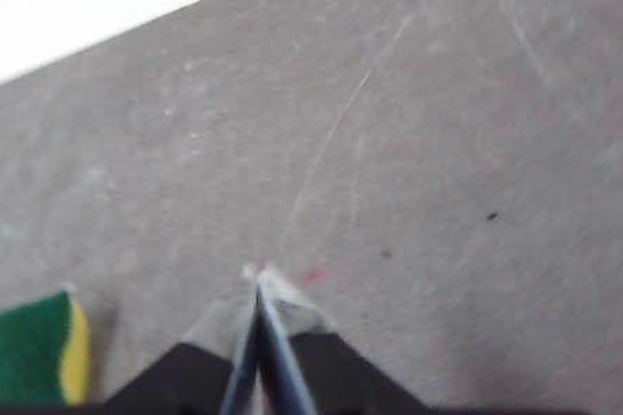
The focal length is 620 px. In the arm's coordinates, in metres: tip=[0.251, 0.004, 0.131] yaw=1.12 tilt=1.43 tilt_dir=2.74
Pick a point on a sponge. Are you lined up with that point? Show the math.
Sponge: pixel (24, 351)
Going straight down, the gripper lands: below the picture
Gap right in the picture ≈ -0.149 m
Gap up in the picture ≈ 0.108 m
Picture right, in the arm's axes = (cos(yaw), sin(yaw)) = (cos(1.12), sin(1.12)) = (0.436, 0.900)
Picture up, in the arm's axes = (-sin(yaw), cos(yaw)) = (-0.900, 0.436)
Move = gap right * picture right + gap up * picture up = -0.149 * (0.436, 0.900) + 0.108 * (-0.900, 0.436) = (-0.162, -0.087) m
Goal = tip + move = (0.251, 0.004) + (-0.162, -0.087) = (0.089, -0.083) m
Length of the move = sqrt((-0.162)^2 + (-0.087)^2) = 0.184 m
Lined up (within 0.02 m)? 0.184 >= 0.02, so no
